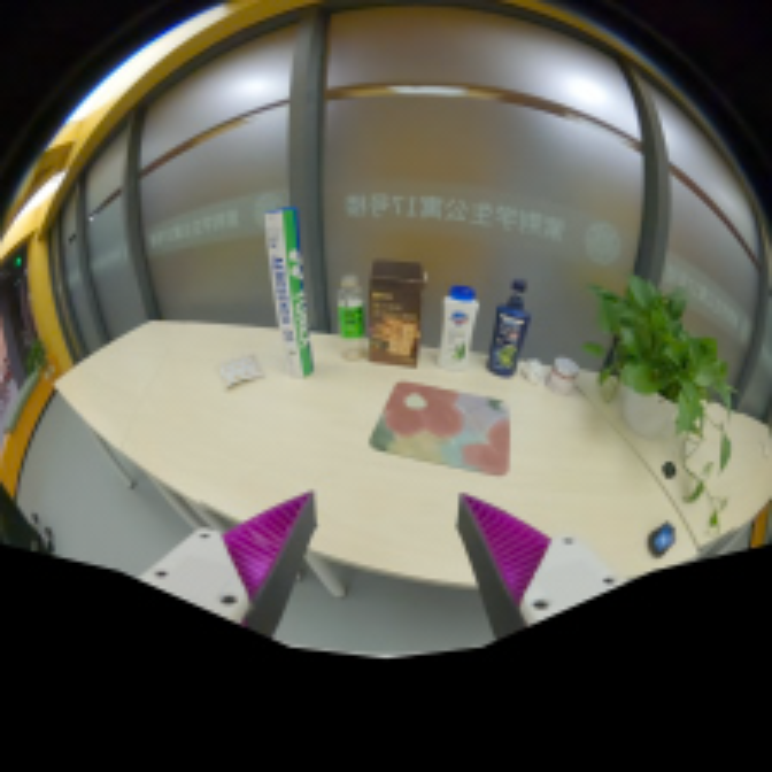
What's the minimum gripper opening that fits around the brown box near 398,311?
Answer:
10.9 cm
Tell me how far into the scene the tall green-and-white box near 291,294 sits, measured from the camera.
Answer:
56.8 cm
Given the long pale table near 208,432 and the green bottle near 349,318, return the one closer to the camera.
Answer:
the long pale table
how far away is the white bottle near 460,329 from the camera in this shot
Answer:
66.2 cm
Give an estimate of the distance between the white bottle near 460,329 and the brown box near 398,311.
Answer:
14.5 cm
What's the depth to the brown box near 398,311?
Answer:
65.4 cm
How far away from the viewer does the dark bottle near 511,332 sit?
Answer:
63.4 cm
